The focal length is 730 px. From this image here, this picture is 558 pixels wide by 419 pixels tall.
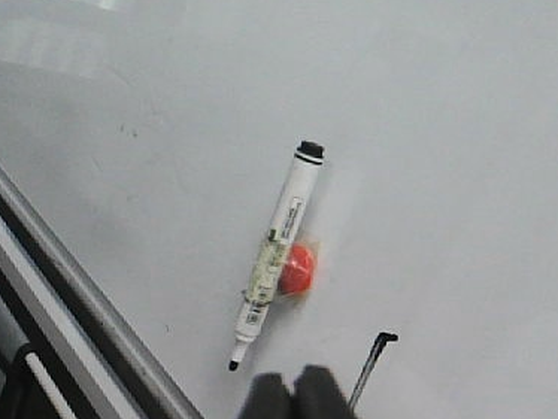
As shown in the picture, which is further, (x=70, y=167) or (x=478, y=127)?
(x=70, y=167)

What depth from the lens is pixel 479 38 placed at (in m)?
0.331

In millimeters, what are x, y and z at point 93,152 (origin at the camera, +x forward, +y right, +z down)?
(569, -143, -43)

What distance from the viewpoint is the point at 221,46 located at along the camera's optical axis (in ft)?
1.521

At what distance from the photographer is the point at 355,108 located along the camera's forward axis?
382 mm

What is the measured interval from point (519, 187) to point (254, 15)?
0.207m

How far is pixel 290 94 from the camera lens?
417 mm

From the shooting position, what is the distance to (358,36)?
0.383m

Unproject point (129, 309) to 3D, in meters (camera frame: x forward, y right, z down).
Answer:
(0.523, -0.107, 0.071)

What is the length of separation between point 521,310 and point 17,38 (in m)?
0.542

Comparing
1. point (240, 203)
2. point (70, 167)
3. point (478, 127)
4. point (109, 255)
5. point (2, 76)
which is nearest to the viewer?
point (478, 127)

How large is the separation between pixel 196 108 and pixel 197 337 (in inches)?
5.84

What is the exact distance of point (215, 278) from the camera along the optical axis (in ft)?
1.495

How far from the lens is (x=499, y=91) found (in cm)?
32.2

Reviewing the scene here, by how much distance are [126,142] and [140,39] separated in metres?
0.074

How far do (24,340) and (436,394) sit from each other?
1.374ft

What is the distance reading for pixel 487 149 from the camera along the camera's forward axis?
0.324 m

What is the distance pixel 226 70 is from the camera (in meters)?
0.460

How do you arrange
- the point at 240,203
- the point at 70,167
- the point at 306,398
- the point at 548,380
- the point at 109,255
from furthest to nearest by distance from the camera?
1. the point at 70,167
2. the point at 109,255
3. the point at 240,203
4. the point at 548,380
5. the point at 306,398

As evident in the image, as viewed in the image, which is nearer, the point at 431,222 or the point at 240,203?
the point at 431,222

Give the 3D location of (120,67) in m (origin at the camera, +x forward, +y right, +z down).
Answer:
(0.548, -0.117, -0.105)

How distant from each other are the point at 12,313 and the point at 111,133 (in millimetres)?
215

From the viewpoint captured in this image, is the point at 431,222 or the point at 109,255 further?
the point at 109,255
